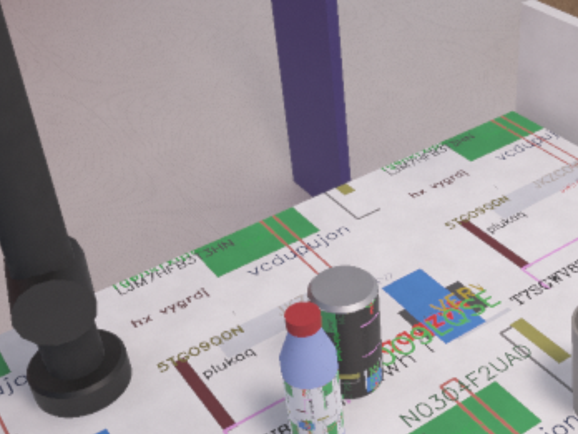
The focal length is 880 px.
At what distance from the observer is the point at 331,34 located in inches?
85.04

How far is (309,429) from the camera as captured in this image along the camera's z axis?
2.554 feet

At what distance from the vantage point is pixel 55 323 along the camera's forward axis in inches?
32.18

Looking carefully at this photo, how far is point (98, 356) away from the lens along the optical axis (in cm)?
88.4

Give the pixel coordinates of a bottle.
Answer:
[311, 384]

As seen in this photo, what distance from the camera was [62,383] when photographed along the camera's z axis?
873mm

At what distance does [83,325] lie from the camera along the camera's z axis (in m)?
0.828

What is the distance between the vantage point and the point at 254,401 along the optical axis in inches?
34.28

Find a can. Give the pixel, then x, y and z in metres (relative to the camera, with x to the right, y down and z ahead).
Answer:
[351, 326], at (0.057, 0.099, 0.796)

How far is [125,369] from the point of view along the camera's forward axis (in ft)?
2.934
